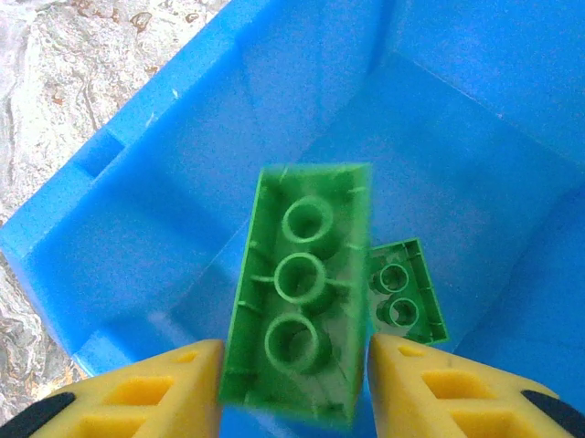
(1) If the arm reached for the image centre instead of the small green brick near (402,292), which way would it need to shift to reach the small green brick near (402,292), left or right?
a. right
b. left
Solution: a. right
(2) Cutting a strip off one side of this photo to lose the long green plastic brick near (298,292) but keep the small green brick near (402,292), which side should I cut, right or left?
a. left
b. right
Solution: a. left
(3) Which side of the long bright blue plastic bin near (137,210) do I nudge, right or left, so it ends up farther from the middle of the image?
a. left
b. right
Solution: b. right
